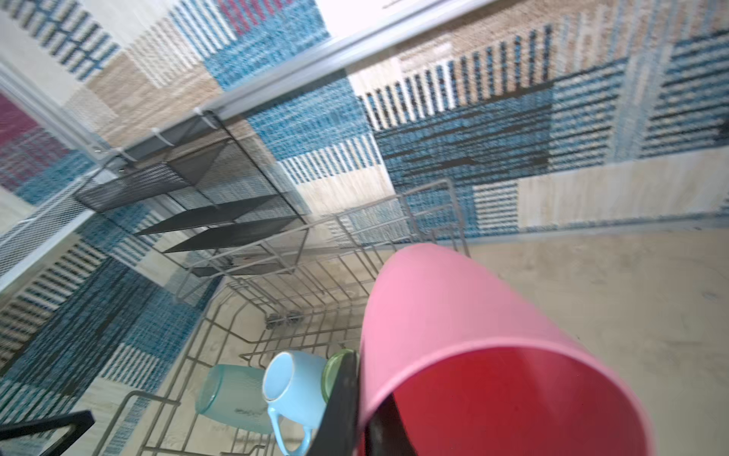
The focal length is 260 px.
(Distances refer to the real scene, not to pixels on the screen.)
Measure how far the point at (102, 93) and the point at (76, 414) are from each other. A rough figure will do.
Roughly 52 cm.
So which is further, the point at (330, 95) or the point at (409, 433)?
Looks like the point at (330, 95).
Now find how far the point at (409, 433) is from the point at (345, 106). A rough figure will do.
Roughly 40 cm.
Of the two, the point at (102, 93) and the point at (76, 414), which is closest to the camera?
Should be the point at (76, 414).
The point at (305, 140) or the point at (345, 106), farther from camera?
The point at (305, 140) sits farther back.
Depth of the point at (160, 319) from the viewer? A rough figure will do.
About 70 cm.
